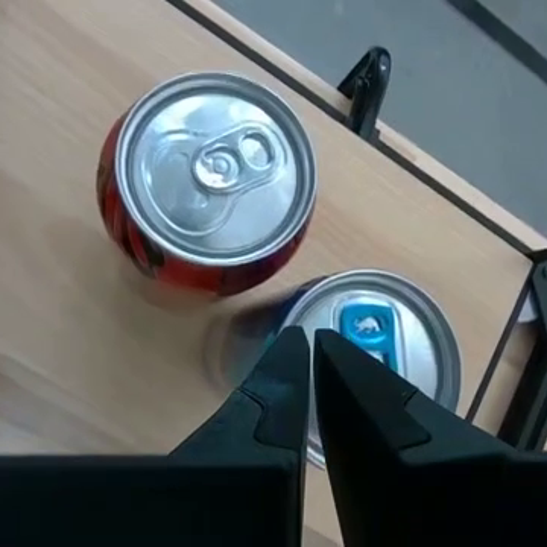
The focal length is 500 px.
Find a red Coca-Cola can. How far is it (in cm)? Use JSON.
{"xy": [207, 175], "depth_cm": 13.1}
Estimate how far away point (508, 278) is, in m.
0.30
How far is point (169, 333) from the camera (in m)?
0.24
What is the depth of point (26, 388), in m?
0.26
